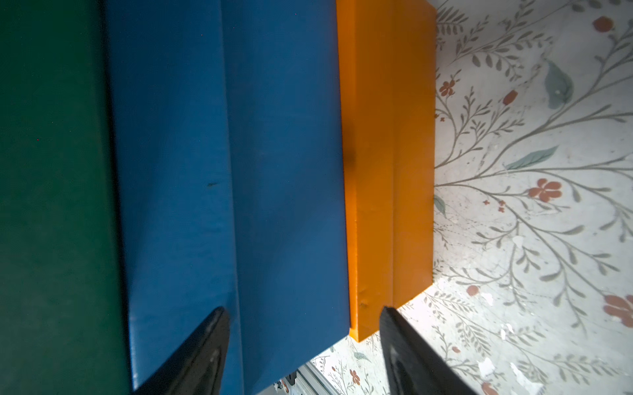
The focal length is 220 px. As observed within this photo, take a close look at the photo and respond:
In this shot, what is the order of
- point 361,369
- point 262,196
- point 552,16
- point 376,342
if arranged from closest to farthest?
point 262,196 → point 552,16 → point 376,342 → point 361,369

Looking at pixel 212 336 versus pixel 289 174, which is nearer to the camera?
pixel 212 336

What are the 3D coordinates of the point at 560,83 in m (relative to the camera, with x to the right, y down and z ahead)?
(0.171, -0.070, 0.149)

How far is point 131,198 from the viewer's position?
80mm

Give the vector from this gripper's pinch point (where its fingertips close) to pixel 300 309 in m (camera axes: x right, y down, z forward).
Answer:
(-0.004, 0.013, 0.035)

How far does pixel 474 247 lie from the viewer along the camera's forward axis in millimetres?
194

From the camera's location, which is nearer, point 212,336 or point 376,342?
point 212,336

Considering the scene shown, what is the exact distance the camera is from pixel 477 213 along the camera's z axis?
0.191 meters

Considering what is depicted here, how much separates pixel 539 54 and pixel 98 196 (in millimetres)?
265

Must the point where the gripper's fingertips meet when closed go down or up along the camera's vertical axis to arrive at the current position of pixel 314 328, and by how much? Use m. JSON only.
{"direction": "down", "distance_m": 0.027}

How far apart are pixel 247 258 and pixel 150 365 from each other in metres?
0.051

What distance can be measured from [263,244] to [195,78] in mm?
76

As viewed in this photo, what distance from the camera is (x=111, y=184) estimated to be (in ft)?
0.255

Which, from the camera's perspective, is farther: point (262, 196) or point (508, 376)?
point (508, 376)

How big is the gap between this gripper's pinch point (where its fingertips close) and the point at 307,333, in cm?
4.8

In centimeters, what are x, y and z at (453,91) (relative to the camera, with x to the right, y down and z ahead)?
(13.3, -8.7, 20.0)

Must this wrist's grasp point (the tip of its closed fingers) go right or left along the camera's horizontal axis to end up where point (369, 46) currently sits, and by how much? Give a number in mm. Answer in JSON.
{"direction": "right", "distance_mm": 41}

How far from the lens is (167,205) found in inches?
3.41

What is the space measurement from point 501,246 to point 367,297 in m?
0.121

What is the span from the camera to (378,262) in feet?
0.531

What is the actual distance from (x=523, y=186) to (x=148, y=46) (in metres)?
0.242

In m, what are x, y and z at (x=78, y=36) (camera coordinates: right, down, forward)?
(-0.071, -0.046, 0.069)

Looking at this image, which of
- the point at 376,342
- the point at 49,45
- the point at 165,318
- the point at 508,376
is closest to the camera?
the point at 49,45

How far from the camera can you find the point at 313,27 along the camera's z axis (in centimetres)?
13.5

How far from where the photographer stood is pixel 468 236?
197 mm

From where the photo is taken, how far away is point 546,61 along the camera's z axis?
154 mm
